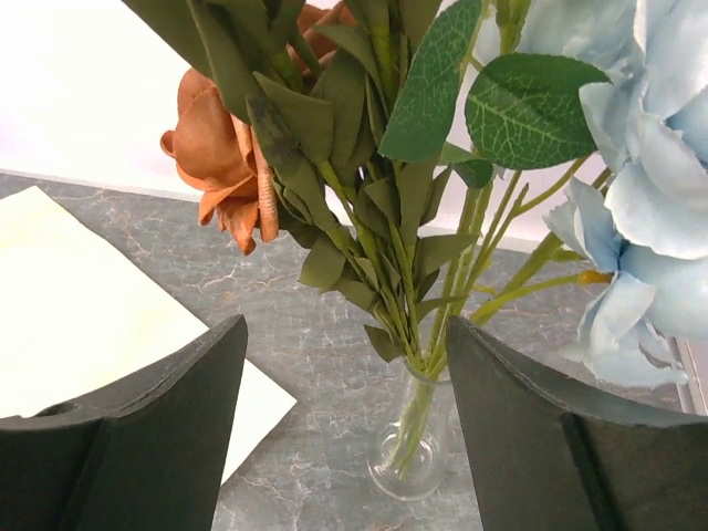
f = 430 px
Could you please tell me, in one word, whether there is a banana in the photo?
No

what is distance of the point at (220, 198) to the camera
12.1 centimetres.

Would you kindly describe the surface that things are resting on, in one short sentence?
They are resting on a grey surface with a marble-like pattern of pale veins.

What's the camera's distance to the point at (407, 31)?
9.4 centimetres.

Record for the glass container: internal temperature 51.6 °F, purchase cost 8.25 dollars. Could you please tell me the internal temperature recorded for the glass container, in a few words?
51.6 °F

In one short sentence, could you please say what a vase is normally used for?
It is normally used for holding and displaying flowers.

